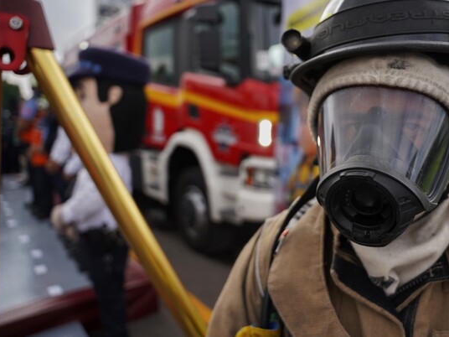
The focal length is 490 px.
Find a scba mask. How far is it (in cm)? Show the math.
Position in the image: (383, 160)
Opposite edges: (358, 242), (403, 90)
Size in pixels = sqrt((403 - 358)^2 + (242 - 90)^2) = 159 px
Actual size: about 20.5 cm
Distance from the camera = focal length * actual size / size in pixels = 490 * 20.5 / 159 = 63.2 cm
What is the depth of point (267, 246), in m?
0.74
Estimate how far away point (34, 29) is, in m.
0.73
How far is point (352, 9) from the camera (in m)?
0.66
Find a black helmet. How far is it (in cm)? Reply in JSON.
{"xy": [391, 27], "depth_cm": 63.8}
